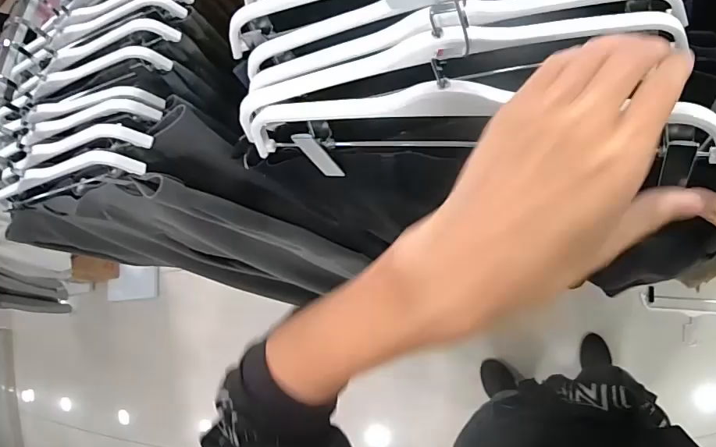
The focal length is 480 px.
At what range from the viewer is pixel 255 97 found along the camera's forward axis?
1.221ft

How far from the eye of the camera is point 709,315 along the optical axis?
1.254 metres

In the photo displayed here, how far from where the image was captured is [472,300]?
0.641 feet

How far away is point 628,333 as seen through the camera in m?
1.364

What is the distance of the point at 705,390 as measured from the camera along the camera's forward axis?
4.252 ft

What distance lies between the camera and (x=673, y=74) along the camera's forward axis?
17.7 cm

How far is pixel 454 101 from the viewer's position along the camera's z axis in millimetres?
272

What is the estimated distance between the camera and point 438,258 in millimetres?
204
